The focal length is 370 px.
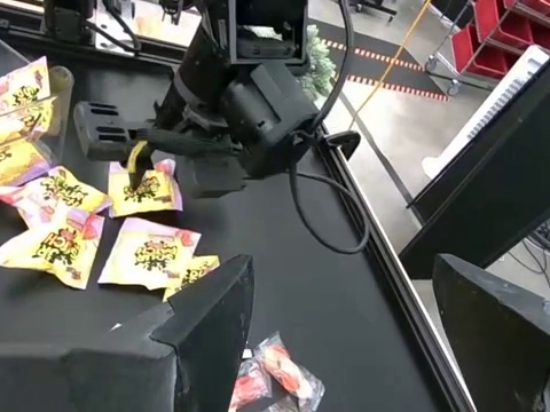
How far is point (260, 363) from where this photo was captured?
1.118 feet

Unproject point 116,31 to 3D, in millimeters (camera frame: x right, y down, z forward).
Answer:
(-240, -266, 590)

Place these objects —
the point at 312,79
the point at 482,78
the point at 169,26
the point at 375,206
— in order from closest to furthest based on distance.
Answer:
the point at 312,79, the point at 169,26, the point at 375,206, the point at 482,78

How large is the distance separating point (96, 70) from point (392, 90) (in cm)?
301.0

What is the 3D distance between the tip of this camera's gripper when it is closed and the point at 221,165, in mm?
261

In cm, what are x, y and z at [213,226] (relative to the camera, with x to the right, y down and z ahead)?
(-6.9, 2.3, 43.8)

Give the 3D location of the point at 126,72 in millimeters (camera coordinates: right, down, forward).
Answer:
(-222, -201, 583)

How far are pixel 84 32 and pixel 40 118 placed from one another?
0.25m

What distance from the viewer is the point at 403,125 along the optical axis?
9.143ft

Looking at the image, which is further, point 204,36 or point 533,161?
point 533,161

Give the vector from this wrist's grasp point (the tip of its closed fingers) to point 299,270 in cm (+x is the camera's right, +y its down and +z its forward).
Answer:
(0.9, 5.7, 33.0)

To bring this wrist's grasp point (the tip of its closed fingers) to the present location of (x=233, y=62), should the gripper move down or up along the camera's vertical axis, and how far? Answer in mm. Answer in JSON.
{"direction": "up", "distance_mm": 119}

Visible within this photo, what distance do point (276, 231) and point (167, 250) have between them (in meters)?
0.14

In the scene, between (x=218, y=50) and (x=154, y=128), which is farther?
(x=154, y=128)

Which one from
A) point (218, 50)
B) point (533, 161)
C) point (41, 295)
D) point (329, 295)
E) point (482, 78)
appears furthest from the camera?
point (482, 78)

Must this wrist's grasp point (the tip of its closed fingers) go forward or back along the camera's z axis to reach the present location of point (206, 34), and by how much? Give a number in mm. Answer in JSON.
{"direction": "forward", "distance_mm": 185}

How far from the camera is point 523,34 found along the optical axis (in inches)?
126.82

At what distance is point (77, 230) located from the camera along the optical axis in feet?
1.17

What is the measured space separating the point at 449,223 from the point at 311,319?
3.734 feet

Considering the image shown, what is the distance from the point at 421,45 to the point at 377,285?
4342mm

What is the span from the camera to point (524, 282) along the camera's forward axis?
79.82 inches

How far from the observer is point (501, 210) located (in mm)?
1332

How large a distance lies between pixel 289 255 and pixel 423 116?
2.99 m

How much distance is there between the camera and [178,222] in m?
0.42

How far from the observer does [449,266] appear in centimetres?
9.3

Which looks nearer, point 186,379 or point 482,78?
point 186,379

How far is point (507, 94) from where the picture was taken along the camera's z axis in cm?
194.8
